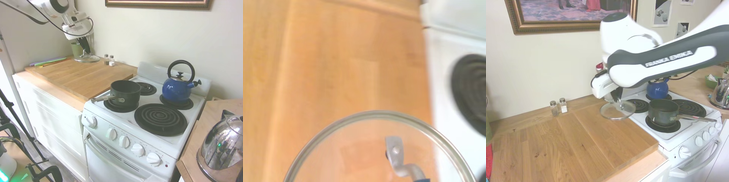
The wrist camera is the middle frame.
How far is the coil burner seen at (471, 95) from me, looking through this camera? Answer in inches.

Roughly 17.6 inches

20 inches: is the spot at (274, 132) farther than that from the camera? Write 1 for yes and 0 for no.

0

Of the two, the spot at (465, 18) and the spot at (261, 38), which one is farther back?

The spot at (465, 18)

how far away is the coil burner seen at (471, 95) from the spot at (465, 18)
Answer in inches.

Roughly 6.5 inches

